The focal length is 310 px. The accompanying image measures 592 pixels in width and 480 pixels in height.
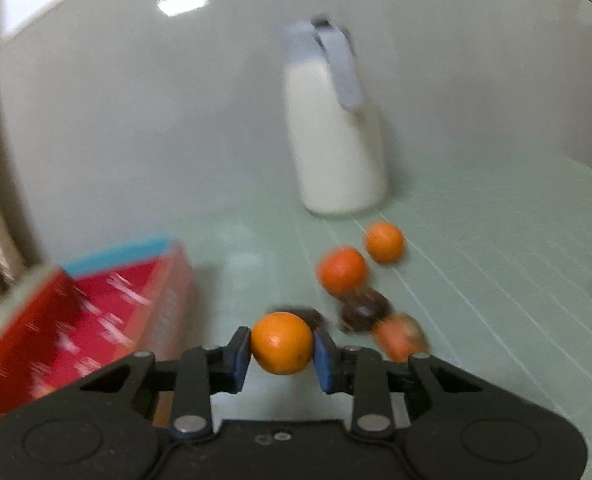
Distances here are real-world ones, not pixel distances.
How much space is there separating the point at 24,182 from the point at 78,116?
0.21 metres

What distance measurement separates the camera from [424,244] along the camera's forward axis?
302mm

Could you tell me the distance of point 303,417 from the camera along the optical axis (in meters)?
0.15

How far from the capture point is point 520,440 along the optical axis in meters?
0.04

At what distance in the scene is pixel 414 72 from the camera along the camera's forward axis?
18.67 inches

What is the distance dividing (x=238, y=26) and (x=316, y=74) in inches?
8.73

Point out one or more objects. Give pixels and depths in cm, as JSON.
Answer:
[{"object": "red tray", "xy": [94, 324], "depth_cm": 26.4}, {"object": "dark fruit", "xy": [364, 310], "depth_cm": 20.0}, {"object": "blurred orange-brown fruit", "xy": [400, 335], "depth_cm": 16.1}, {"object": "grey lid", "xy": [301, 44], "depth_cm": 33.2}]

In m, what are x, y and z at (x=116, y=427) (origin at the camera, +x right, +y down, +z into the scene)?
(-0.038, 0.039, 0.049)

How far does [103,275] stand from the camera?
0.989ft

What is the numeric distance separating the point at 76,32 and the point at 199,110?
32.8 centimetres

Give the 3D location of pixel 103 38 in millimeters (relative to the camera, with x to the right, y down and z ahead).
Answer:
(-345, -379, 399)

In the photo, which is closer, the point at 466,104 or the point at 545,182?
the point at 545,182

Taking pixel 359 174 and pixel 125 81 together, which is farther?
pixel 125 81

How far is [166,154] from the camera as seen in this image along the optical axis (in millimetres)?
497

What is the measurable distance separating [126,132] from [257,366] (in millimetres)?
481

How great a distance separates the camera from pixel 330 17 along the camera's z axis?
43.2 centimetres

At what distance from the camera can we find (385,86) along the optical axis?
0.48 m

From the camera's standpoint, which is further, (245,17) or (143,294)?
(245,17)
